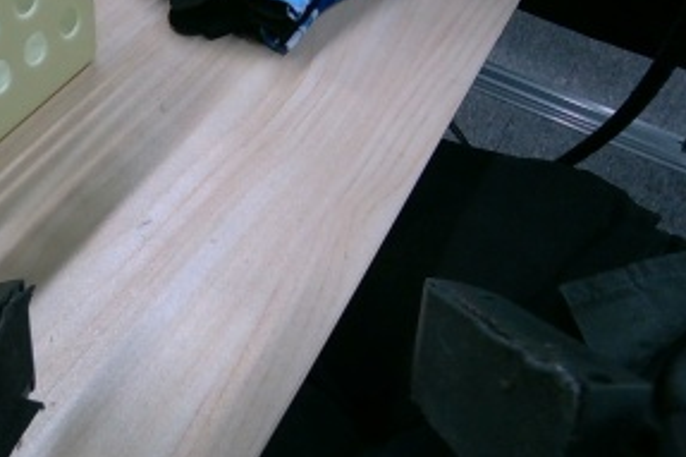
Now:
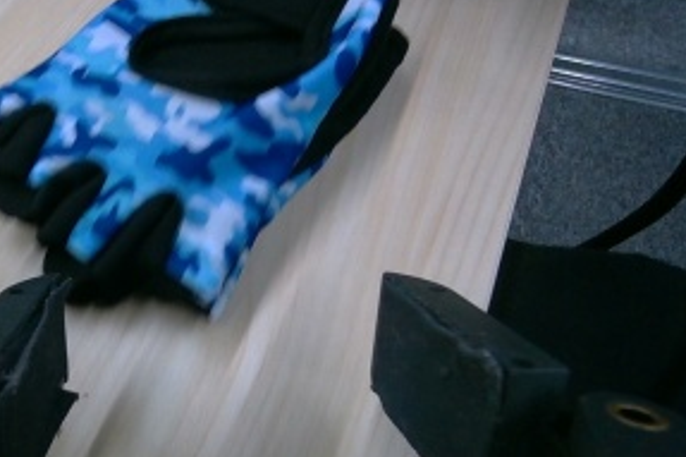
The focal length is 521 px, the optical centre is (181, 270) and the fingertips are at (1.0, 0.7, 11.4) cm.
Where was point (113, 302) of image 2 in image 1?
[216, 38]
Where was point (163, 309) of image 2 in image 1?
[248, 47]
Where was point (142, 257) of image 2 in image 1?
out of view
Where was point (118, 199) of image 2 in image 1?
out of view
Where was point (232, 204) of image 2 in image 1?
out of view
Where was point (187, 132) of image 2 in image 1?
out of view
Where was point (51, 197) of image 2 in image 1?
out of view
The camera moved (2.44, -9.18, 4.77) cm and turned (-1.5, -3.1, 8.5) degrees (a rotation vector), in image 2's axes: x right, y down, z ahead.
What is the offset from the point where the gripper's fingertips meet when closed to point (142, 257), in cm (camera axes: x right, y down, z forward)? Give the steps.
Same point in image 1: out of view, so can't triangulate
Depth by eye ≈ 12.8 cm
Right of the camera = (x - centre x) * depth / focal length = (142 - 181) * 12.8 / 521 = -1.0 cm
Down from the camera = (y - centre y) * depth / focal length = (257 - 270) * 12.8 / 521 = -0.3 cm
From the fingertips = (right, down, depth) - fingertips = (-1.0, -0.3, 12.8) - (1.0, 0.7, 11.4) = (-2.0, -1.0, 1.4) cm
Between the fingers? no
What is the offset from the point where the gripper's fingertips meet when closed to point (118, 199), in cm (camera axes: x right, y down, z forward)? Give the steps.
Same point in image 1: out of view, so can't triangulate
Depth by eye ≈ 13.2 cm
Right of the camera = (x - centre x) * depth / focal length = (118 - 181) * 13.2 / 521 = -1.6 cm
Down from the camera = (y - centre y) * depth / focal length = (199 - 270) * 13.2 / 521 = -1.8 cm
From the fingertips = (right, down, depth) - fingertips = (-1.6, -1.8, 13.2) - (1.0, 0.7, 11.4) = (-2.6, -2.5, 1.8) cm
Between the fingers? no
